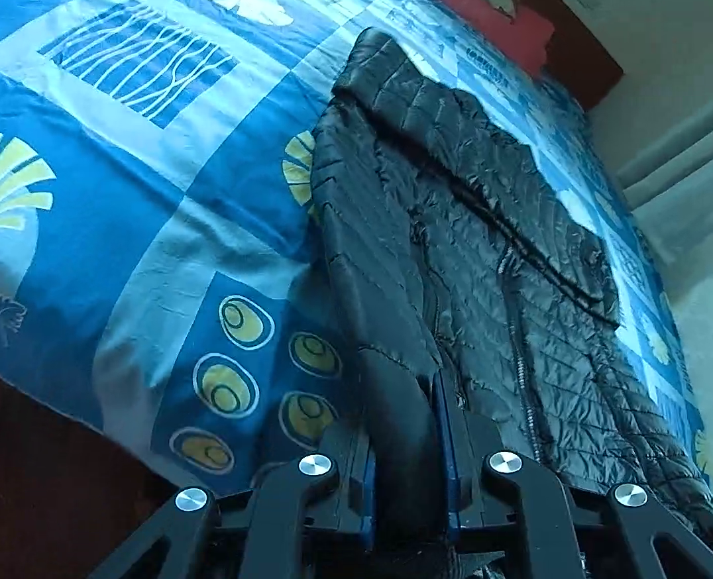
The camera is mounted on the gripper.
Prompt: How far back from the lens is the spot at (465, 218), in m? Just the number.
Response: 0.400

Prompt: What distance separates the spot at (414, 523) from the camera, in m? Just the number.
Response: 0.094

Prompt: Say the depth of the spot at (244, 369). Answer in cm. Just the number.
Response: 21.6

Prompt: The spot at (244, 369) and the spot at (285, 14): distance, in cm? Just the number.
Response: 47.8

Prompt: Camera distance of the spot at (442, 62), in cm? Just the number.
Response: 76.3

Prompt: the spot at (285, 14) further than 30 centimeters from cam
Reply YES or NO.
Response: YES

